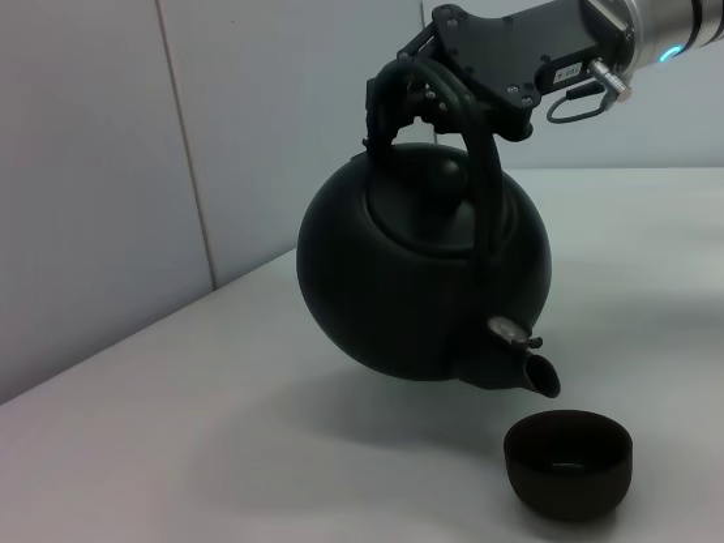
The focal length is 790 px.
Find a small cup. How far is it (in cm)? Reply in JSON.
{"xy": [566, 457], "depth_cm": 34.5}
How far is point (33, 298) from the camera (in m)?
0.52
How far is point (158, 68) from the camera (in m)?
0.59
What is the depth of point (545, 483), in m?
0.30
